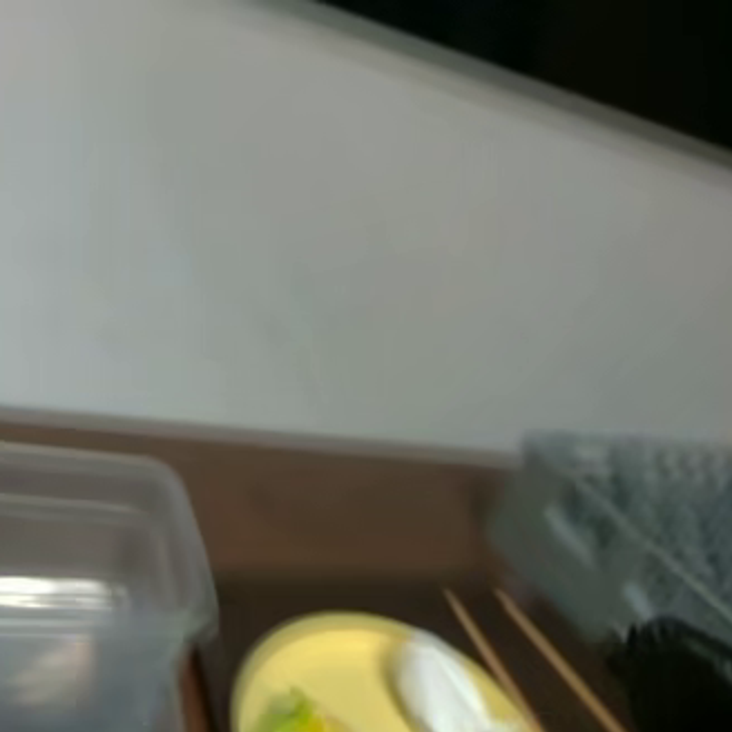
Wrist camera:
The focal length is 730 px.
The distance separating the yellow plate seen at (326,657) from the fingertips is 379 millimeters.
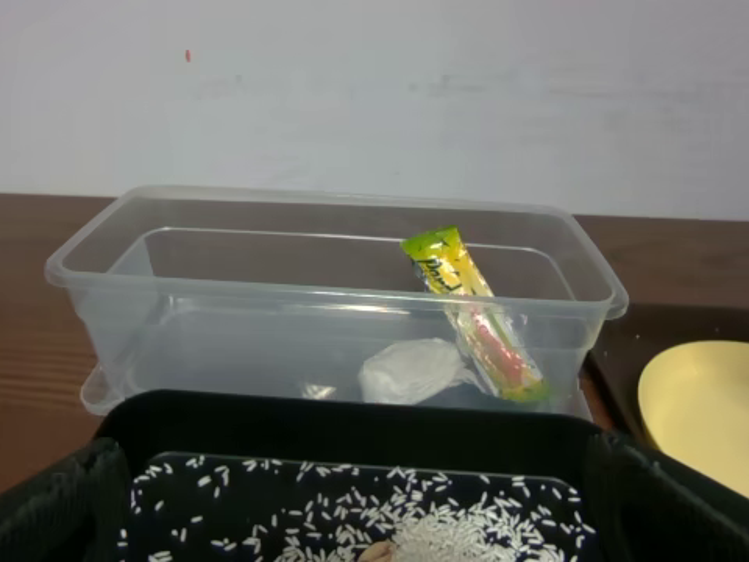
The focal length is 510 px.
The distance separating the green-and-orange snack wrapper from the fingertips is 259 millimeters.
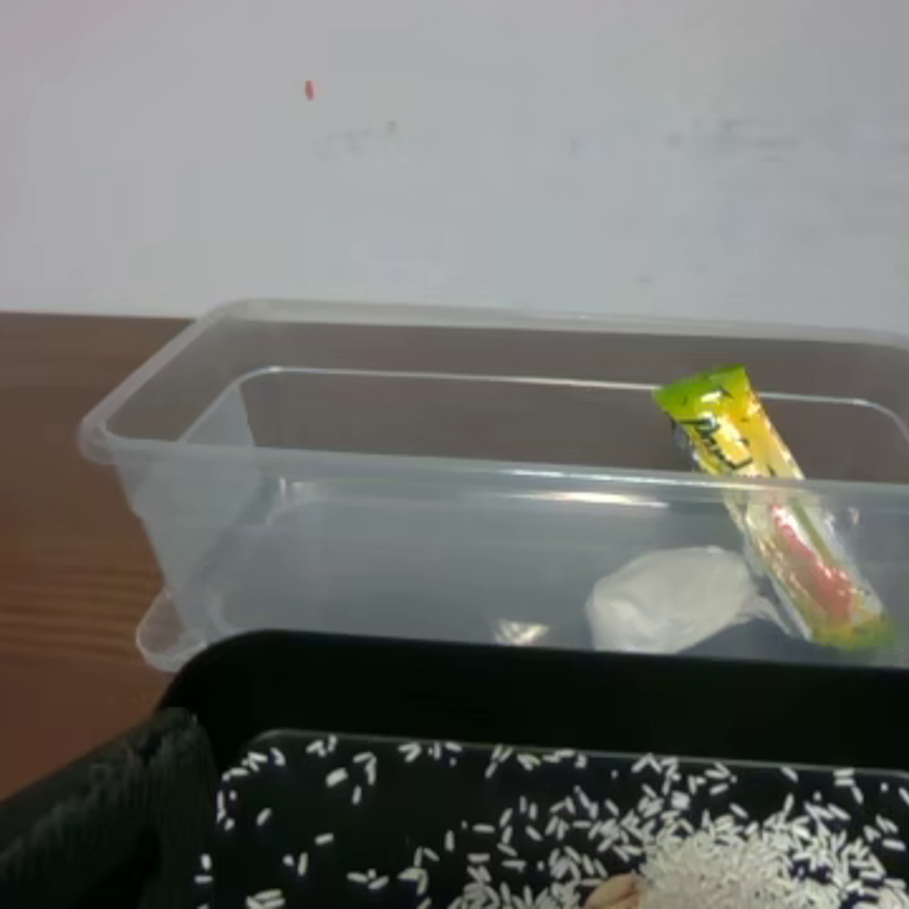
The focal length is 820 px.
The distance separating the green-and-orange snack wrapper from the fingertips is 259 millimeters.
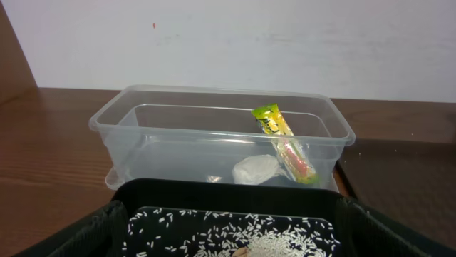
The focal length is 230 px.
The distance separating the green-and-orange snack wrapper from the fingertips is 259 millimeters.
